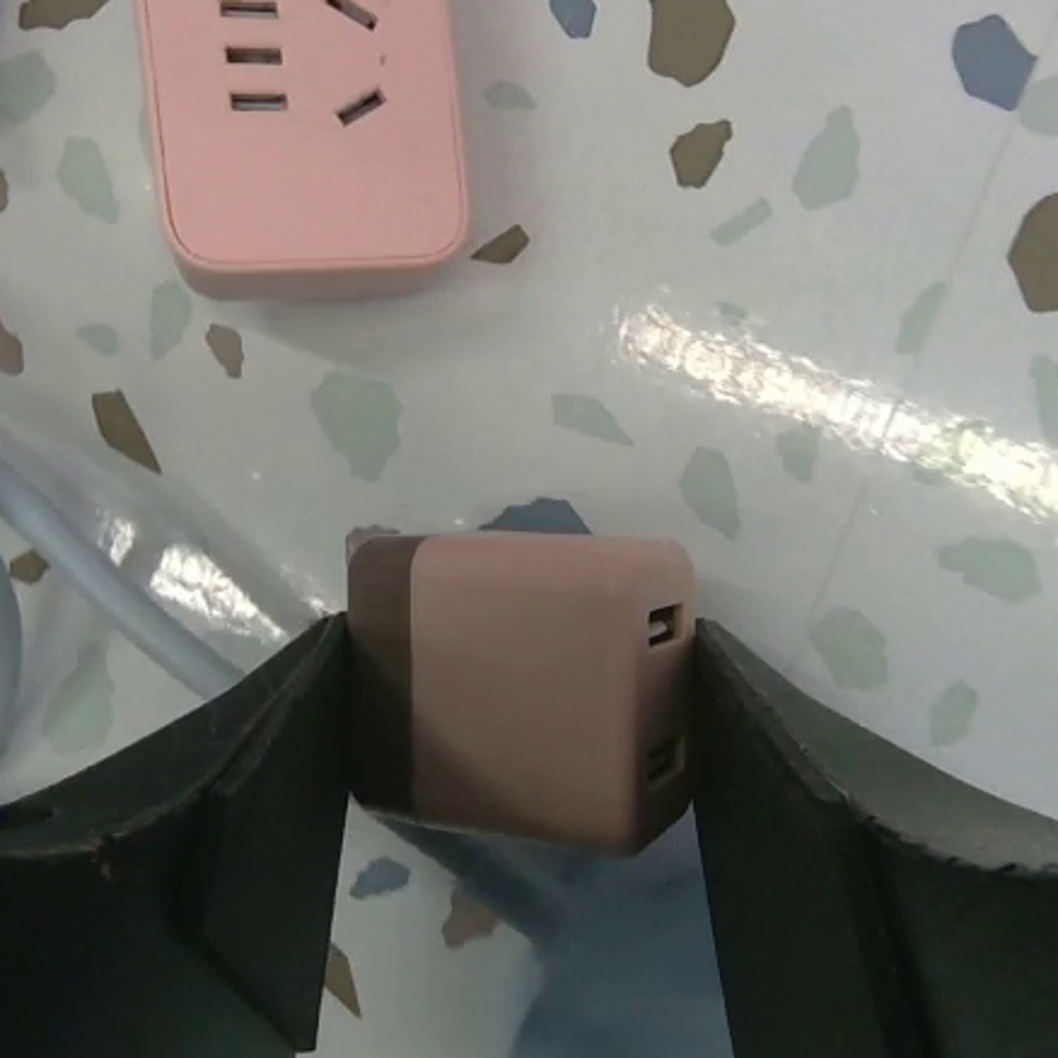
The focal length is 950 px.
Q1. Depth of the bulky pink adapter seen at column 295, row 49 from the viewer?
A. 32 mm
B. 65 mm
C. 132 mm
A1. C

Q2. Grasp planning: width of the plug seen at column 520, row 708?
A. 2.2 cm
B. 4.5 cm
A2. B

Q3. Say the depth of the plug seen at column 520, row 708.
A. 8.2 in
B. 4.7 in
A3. B

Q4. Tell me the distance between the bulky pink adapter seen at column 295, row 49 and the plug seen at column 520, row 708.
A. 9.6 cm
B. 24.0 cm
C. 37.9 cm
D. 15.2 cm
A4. A

